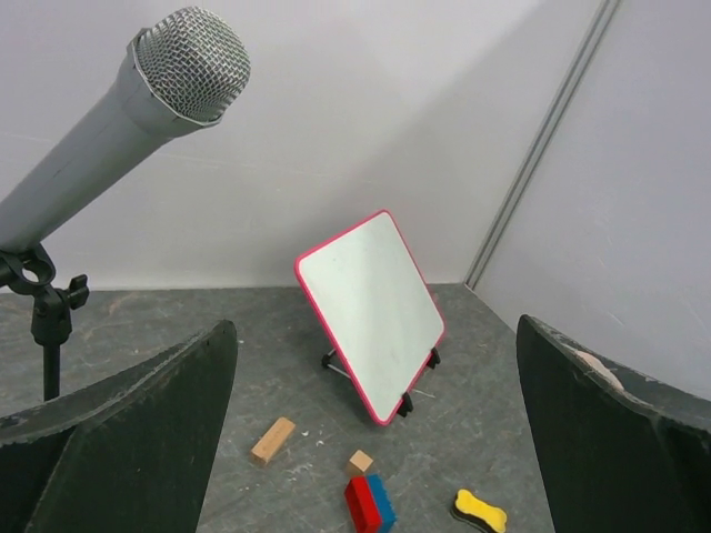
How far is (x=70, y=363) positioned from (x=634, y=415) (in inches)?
29.12

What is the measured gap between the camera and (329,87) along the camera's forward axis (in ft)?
2.681

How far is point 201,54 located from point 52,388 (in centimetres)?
29.1

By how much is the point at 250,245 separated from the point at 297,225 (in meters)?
0.097

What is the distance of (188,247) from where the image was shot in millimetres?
870

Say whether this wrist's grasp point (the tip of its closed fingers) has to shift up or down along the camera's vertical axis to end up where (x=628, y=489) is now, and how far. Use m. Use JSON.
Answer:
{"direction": "down", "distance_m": 0.018}

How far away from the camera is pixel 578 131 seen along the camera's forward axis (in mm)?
1013

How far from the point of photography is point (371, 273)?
2.660ft

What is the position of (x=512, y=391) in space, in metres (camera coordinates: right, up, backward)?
(0.303, -0.241, -0.907)

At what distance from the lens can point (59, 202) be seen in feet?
0.908

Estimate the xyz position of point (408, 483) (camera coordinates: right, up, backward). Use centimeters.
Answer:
(7.4, -30.1, -65.9)

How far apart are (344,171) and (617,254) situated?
57.0 cm

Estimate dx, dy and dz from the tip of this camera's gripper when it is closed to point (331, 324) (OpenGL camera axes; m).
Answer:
(-0.039, -0.063, -0.532)

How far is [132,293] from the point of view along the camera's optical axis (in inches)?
32.57

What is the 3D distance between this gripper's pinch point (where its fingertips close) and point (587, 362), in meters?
0.066

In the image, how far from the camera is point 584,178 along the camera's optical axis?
100.2cm

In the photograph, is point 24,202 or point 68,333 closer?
point 24,202

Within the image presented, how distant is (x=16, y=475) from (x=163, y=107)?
18.5 cm

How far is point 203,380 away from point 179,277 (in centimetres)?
82.5

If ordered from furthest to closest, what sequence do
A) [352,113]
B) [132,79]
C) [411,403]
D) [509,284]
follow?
[509,284] > [352,113] > [411,403] > [132,79]

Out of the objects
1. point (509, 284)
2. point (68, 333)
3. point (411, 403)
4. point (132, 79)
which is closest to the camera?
point (132, 79)

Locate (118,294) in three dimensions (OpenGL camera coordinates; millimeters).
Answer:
(-391, -47, -812)

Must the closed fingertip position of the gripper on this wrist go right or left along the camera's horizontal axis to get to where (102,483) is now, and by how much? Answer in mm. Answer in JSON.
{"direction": "left", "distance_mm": 48}

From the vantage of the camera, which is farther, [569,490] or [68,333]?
[68,333]

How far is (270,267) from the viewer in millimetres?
974

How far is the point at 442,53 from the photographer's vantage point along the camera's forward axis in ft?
2.866

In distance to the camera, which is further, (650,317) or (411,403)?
(650,317)
